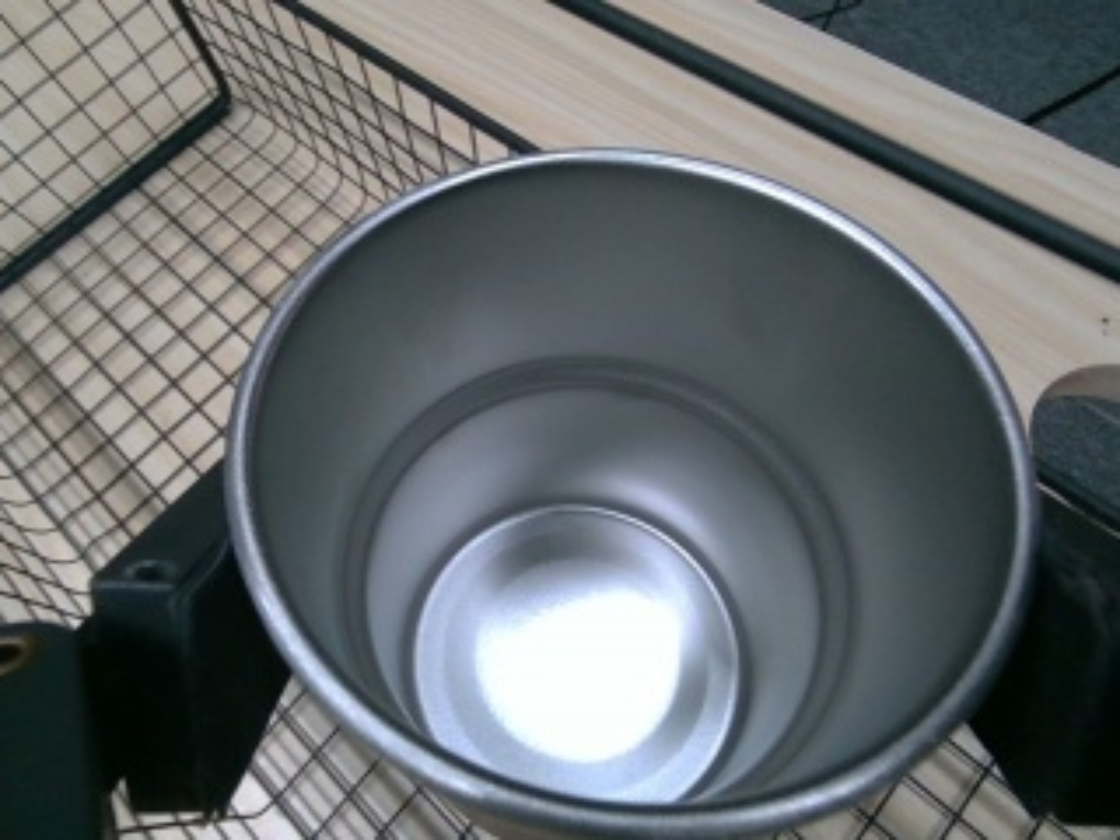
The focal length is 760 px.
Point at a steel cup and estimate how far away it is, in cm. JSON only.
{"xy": [624, 526], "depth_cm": 12.6}
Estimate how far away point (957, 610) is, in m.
0.073
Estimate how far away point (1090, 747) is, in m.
0.064
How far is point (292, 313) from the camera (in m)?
0.076
